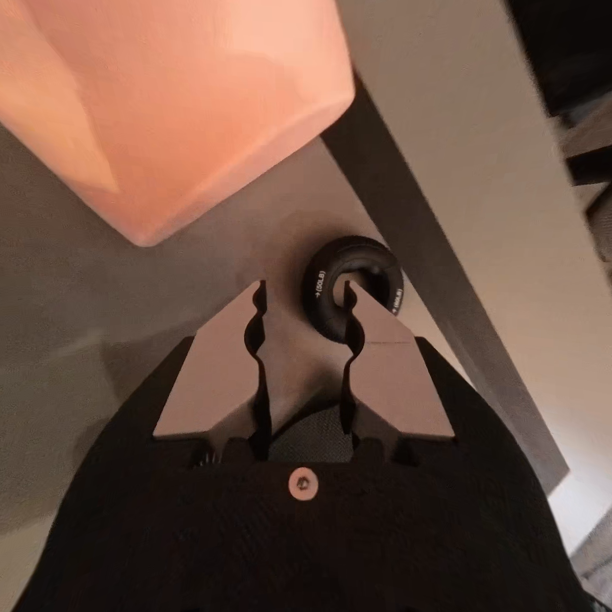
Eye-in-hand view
- the grey tabletop at (132, 314) z distance from camera: 157 millimeters
- camera-nearest of the spot at (478, 332) and the spot at (284, 190): The spot at (284, 190)
- sensor-to-spot at (220, 84) distance: 87 millimeters
- the spot at (255, 275) minus the spot at (49, 101) depth: 89 millimeters
- camera range to the spot at (13, 354): 144 millimeters
